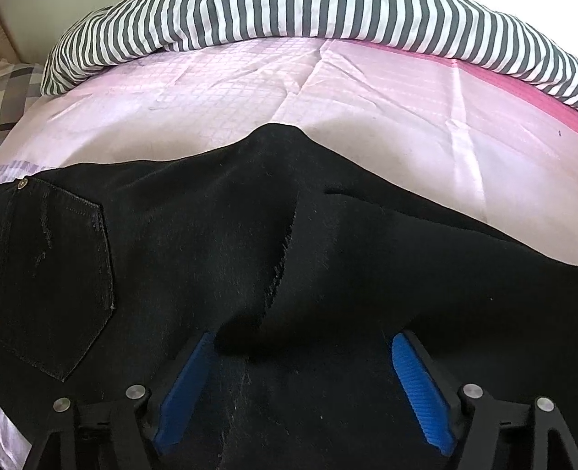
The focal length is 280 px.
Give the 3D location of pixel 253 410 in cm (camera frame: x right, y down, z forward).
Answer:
(-1.5, 7.0, 9.7)

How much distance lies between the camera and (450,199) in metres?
0.152

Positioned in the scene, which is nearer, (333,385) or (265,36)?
(333,385)

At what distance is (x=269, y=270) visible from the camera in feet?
0.397

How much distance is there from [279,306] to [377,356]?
4.5 cm

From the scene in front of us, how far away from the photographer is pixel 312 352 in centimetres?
10.6

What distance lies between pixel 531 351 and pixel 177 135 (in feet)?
0.902

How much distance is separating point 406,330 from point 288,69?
0.820 feet

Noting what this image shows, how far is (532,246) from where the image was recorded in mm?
131

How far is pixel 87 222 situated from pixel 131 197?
0.038 meters

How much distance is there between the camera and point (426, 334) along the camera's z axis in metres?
0.104

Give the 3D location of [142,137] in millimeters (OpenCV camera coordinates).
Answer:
(-128, -87, 214)

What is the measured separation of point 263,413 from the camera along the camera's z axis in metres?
0.096

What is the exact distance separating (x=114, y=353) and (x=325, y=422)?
10.5 centimetres

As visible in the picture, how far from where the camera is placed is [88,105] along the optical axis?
0.270 meters

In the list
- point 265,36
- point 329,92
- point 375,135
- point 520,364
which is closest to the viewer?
point 520,364

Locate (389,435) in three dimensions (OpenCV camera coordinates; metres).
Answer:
(0.040, 0.079, 0.086)

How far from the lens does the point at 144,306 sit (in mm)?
122

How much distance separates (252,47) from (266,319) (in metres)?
0.310

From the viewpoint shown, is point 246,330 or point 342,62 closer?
point 246,330

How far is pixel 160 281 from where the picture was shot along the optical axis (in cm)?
12.7

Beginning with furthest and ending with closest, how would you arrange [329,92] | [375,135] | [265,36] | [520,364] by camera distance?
[265,36] → [329,92] → [375,135] → [520,364]

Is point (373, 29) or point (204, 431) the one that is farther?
point (373, 29)
